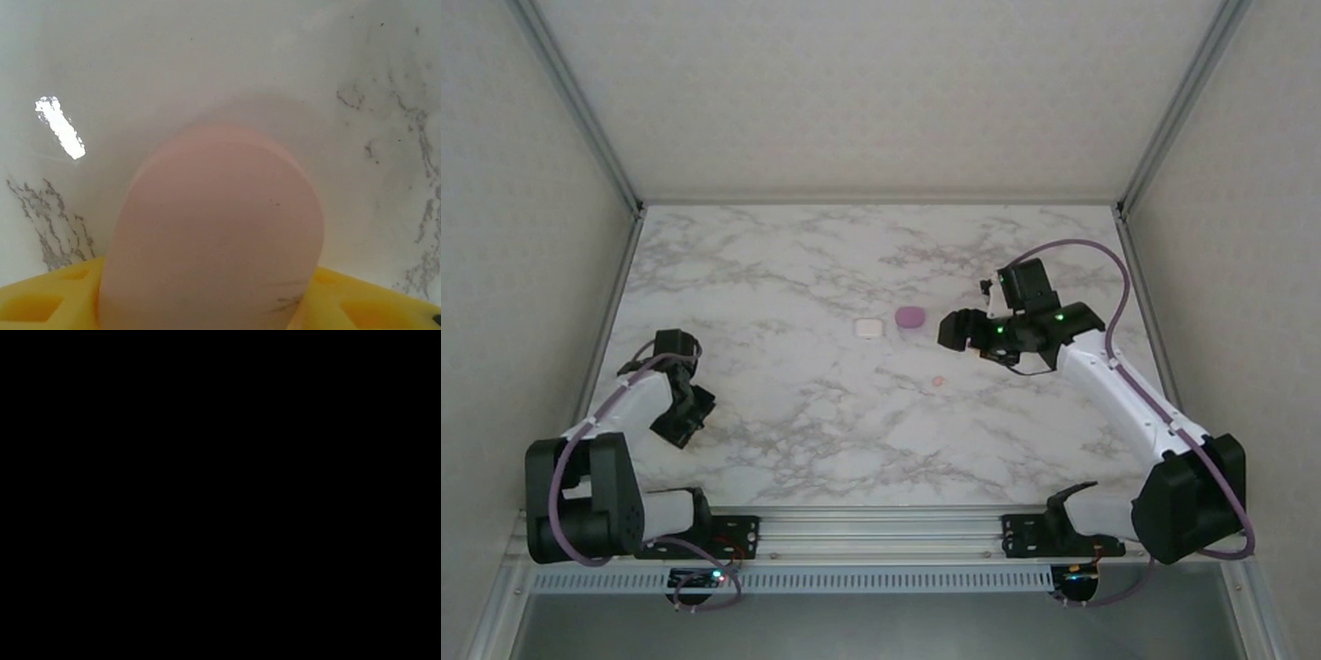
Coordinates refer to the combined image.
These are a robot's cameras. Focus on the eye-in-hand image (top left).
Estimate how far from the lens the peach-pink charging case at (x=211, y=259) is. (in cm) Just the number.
6.5
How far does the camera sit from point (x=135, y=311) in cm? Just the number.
6.7
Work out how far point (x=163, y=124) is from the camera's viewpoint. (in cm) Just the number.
8.1
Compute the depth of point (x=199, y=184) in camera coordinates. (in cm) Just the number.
6.1
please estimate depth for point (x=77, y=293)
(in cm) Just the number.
6.6
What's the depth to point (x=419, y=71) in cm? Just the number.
8.1
